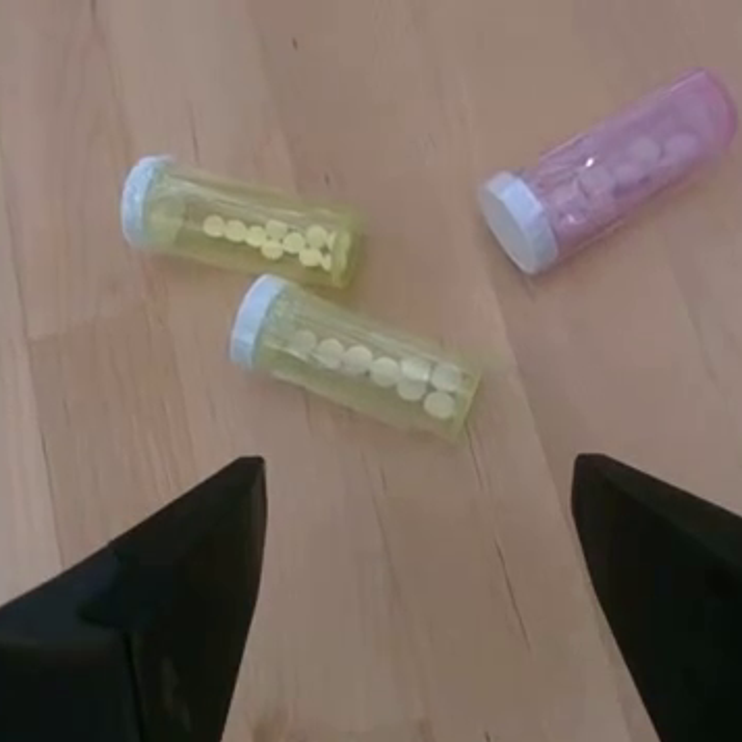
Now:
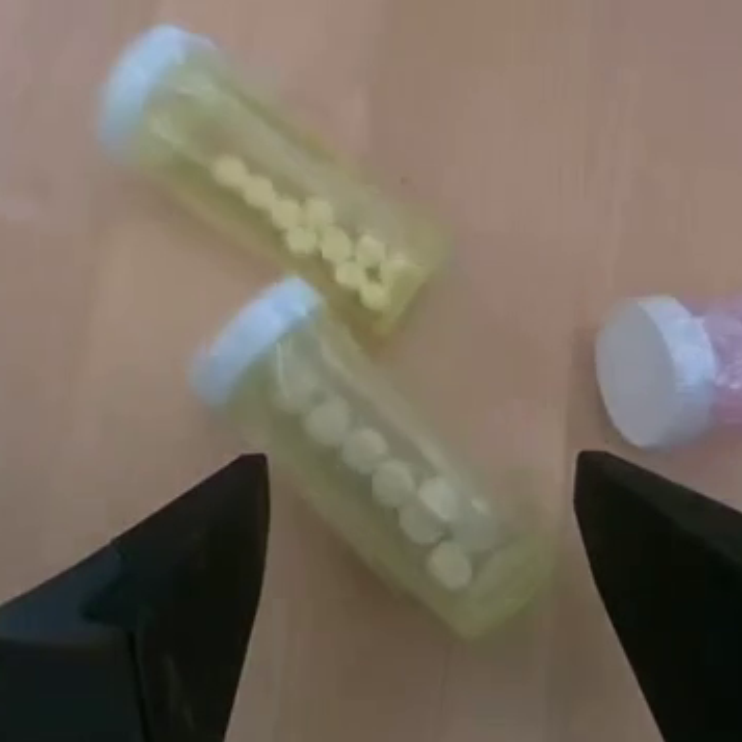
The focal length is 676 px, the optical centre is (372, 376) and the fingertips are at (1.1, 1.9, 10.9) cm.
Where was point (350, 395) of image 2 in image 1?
[335, 330]
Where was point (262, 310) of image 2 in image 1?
[256, 302]
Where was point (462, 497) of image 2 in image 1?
[432, 363]
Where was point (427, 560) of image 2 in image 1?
[422, 408]
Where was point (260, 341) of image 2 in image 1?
[258, 321]
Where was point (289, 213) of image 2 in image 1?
[259, 234]
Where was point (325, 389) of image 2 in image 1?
[315, 332]
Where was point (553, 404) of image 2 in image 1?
[474, 277]
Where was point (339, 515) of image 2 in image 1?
[356, 404]
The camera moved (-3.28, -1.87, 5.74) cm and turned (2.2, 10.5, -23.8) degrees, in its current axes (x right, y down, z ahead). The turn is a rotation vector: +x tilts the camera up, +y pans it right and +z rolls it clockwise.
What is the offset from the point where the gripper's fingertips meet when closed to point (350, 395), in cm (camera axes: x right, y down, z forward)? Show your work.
In image 1: (335, 330)
Lens distortion: small
Corrected for the turn = (335, 330) rotated by (-2.2, -10.5, 23.8) degrees = (229, 317)
Disparity in x = 229 - 350 = -121 px
Pixels from centre = 229 - 372 = -143 px
Depth = (focal length * move right - pixels from centre * move ahead) / disparity = (676 * (-3.28) - (-143) * 5.74) / (-121) = (-2217.28 - (-820.82)) / (-121) = -1396.46 / (-121) = 11.5 cm
Right of the camera = (x - centre x) * depth / focal length = (350 - 372) * 11.5 / 676 = -0.4 cm
Down from the camera = (y - centre y) * depth / focal length = (395 - 376) * 11.5 / 676 = 0.3 cm
Offset = (right, down, depth) - fingertips = (-0.4, 0.3, 11.5) - (1.1, 1.9, 10.9) = (-1.5, -1.6, 0.6) cm
Between the fingers? maybe
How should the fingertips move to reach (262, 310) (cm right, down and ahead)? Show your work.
In image 1: (256, 302)
Lens distortion: small
Corrected for the turn = (256, 302) rotated by (-2.2, -10.5, 23.8) degrees = (164, 257)
Disparity in x = 164 - 262 = -98 px
Pixels from centre = 164 - 372 = -208 px
Depth = (focal length * move right - pixels from centre * move ahead) / disparity = (676 * (-3.28) - (-208) * 5.74) / (-98) = (-2217.28 - (-1193.92)) / (-98) = -1023.36 / (-98) = 10.4 cm
Right of the camera = (x - centre x) * depth / focal length = (262 - 372) * 10.4 / 676 = -1.7 cm
Down from the camera = (y - centre y) * depth / focal length = (310 - 376) * 10.4 / 676 = -1.0 cm
Offset = (right, down, depth) - fingertips = (-1.7, -1.0, 10.4) - (1.1, 1.9, 10.9) = (-2.8, -2.9, -0.5) cm
Between the fingers? no
